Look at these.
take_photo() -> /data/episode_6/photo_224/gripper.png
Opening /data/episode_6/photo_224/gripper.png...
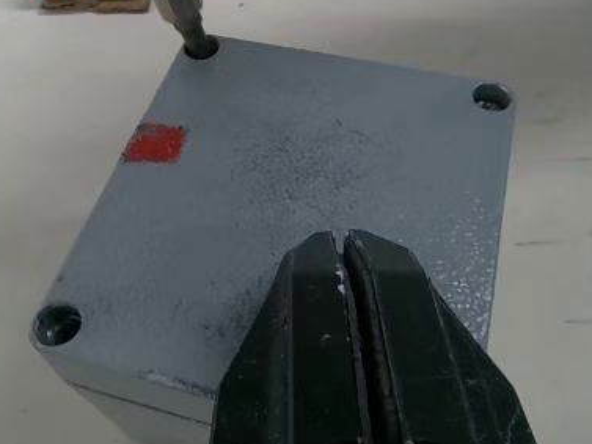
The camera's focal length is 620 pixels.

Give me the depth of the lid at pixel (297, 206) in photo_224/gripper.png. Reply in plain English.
Roughly 10.8 cm.
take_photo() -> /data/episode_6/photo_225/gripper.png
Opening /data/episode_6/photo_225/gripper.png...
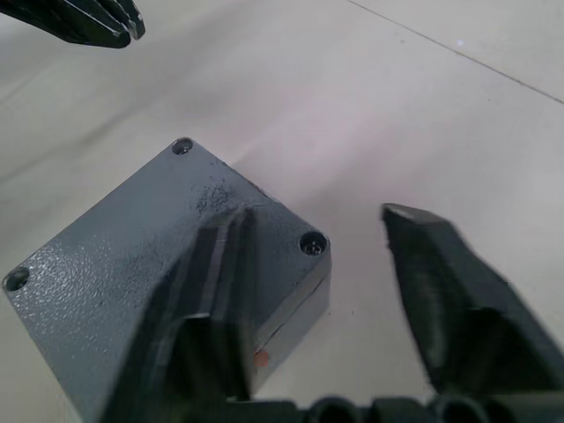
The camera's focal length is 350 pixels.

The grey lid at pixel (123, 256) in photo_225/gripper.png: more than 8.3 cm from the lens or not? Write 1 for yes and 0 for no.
1
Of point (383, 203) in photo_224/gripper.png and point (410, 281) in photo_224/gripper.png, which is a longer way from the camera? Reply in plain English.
It's point (383, 203) in photo_224/gripper.png.
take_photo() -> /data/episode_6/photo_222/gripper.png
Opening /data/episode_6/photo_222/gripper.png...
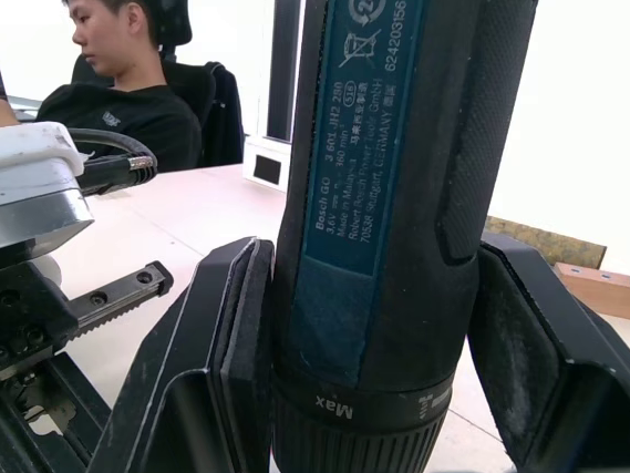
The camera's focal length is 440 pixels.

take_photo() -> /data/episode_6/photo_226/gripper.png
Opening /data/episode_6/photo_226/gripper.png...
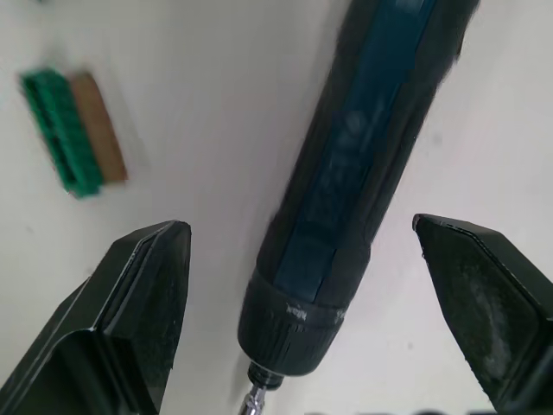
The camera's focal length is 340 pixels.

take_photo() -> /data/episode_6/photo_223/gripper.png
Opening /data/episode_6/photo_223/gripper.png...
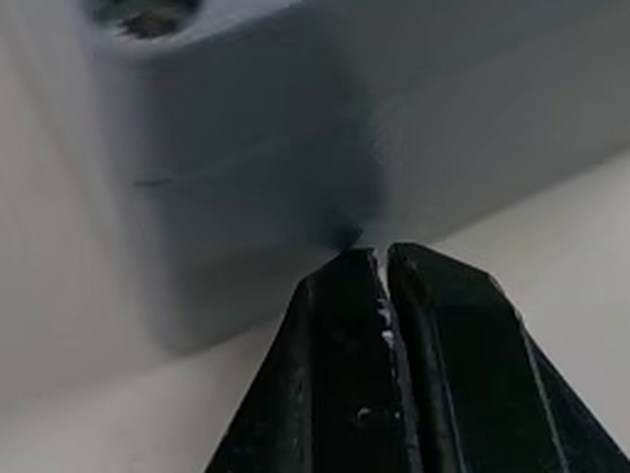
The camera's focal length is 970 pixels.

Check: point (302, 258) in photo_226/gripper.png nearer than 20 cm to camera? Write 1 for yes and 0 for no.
1
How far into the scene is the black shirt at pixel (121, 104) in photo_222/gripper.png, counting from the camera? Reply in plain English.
Around 87.1 cm.
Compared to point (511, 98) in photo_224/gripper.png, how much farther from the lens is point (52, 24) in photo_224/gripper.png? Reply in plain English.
Something like 8.3 cm.
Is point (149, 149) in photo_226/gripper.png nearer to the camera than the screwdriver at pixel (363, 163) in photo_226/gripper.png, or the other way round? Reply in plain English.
The screwdriver at pixel (363, 163) in photo_226/gripper.png is nearer.
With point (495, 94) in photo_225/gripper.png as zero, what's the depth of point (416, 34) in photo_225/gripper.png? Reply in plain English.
Just about 3.9 cm.
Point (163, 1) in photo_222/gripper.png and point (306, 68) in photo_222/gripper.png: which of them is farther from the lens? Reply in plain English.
Looks like point (163, 1) in photo_222/gripper.png.
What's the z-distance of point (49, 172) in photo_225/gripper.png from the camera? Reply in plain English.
Around 20.3 cm.
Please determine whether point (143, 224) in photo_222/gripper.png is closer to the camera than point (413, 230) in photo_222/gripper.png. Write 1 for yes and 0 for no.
0
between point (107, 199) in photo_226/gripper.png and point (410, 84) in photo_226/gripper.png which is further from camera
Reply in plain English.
That's point (107, 199) in photo_226/gripper.png.
